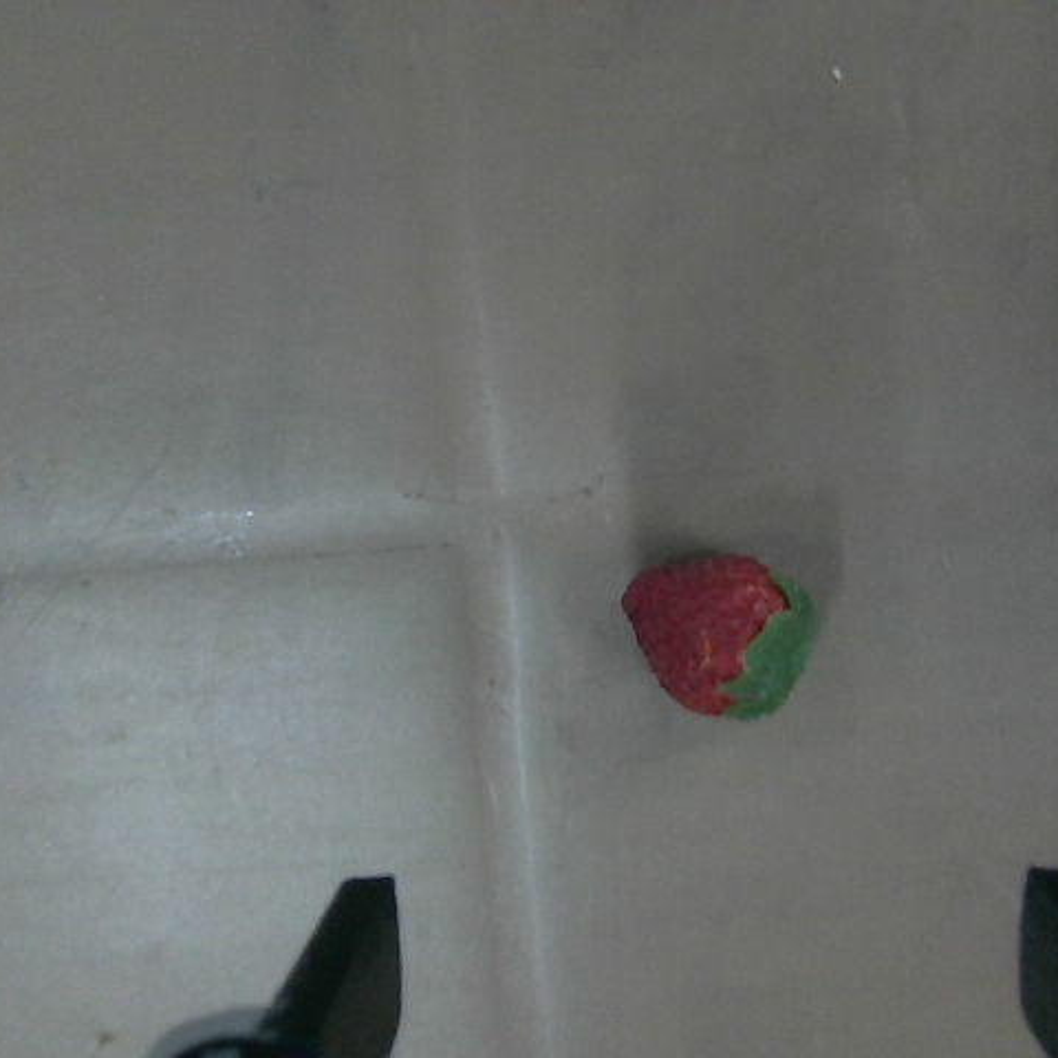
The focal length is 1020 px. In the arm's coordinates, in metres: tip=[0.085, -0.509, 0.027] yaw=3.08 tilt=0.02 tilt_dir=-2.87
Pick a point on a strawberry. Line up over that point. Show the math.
Strawberry: at (724, 629)
Spot straight below the gripper: (690, 818)
Offset right in the image ≈ 0.006 m
Offset up in the image ≈ 0.038 m
Image right, in the arm's axes = (cos(yaw), sin(yaw)) = (cos(3.08), sin(3.08)) = (-0.998, 0.062)
Image up, in the arm's axes = (-sin(yaw), cos(yaw)) = (-0.062, -0.998)
Move = offset right × image right + offset up × image up = 0.006 × (-0.998, 0.062) + 0.038 × (-0.062, -0.998) = (-0.008, -0.038) m
Target = tip + move = (0.085, -0.509) + (-0.008, -0.038) = (0.077, -0.547) m
Length of the move = √((-0.008)² + (-0.038)²) = 0.039 m
Already lined up (within 0.02 m)? 0.039 ≥ 0.02, so no
